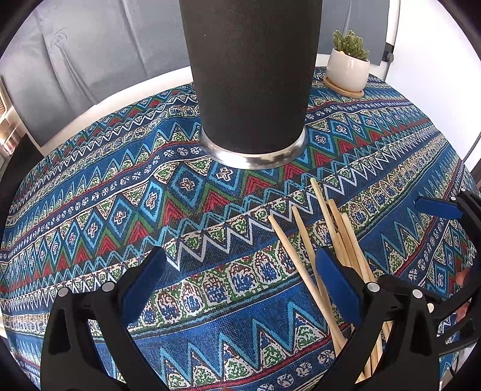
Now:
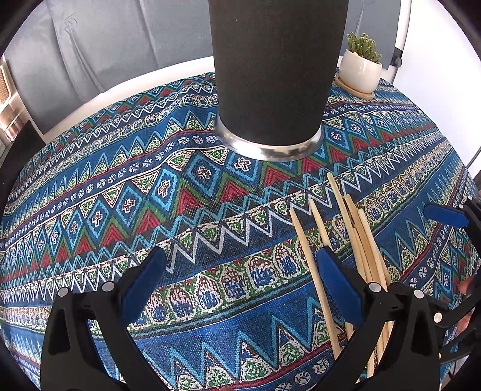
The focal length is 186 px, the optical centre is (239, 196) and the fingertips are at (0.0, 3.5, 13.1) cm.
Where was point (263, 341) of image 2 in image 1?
[244, 343]
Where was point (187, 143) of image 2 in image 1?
[172, 155]
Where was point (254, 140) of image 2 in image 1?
[236, 150]
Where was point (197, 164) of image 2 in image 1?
[181, 176]
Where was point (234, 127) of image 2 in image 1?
[215, 137]
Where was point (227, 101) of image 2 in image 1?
[207, 111]
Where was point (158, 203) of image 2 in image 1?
[146, 214]
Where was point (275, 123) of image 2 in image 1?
[256, 130]
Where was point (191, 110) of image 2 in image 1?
[177, 121]
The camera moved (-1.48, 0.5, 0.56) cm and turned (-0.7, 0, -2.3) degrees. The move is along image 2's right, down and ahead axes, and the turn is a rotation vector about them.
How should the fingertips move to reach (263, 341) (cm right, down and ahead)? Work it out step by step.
Match in image 1: (244, 343)
Lens distortion: too large to triangulate
Estimated depth ≈ 8.6 cm
Right of the camera ≈ 1.4 cm
Down from the camera ≈ 8.8 cm
Offset = (right, down, depth) − fingertips = (1.4, 8.8, 8.6) − (0.0, 3.5, 13.1) = (1.4, 5.3, -4.5) cm
Would the fingertips close on that exact spot? no
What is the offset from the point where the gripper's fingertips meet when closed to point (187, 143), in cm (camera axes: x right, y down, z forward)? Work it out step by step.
Match in image 1: (172, 155)
Lens distortion: too large to triangulate
Estimated depth ≈ 16.2 cm
Right of the camera ≈ -4.9 cm
Down from the camera ≈ -4.9 cm
Offset = (right, down, depth) − fingertips = (-4.9, -4.9, 16.2) − (0.0, 3.5, 13.1) = (-4.9, -8.4, 3.1) cm
Would the fingertips close on that exact spot? no
